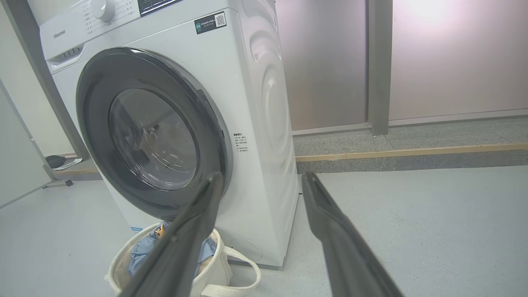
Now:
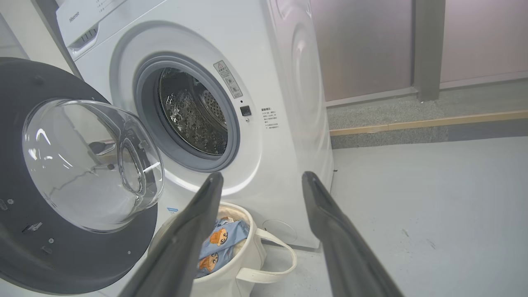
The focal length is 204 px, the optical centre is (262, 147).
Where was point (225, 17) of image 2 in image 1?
[207, 55]
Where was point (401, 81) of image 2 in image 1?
[357, 117]
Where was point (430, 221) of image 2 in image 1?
[380, 240]
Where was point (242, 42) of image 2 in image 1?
[220, 76]
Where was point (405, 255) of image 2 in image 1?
hidden
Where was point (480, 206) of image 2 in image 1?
[421, 226]
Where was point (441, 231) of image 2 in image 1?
[389, 248]
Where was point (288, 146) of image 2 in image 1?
[257, 168]
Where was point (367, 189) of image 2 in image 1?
hidden
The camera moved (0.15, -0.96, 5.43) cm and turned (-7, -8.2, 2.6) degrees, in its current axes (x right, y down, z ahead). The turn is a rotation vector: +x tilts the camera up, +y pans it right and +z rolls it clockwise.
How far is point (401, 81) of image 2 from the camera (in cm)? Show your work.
Match in image 1: (357, 117)
Lens distortion: small
Without the rotation = (357, 117) rotated by (7, 8.2, -2.6) degrees = (397, 82)
Parallax in x = 397 − 401 = -4 px, too small to triangulate
Depth by eye ≈ 118.4 cm
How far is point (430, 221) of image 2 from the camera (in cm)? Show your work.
Match in image 1: (380, 240)
Lens distortion: too large to triangulate
Depth by eye ≈ 60.2 cm
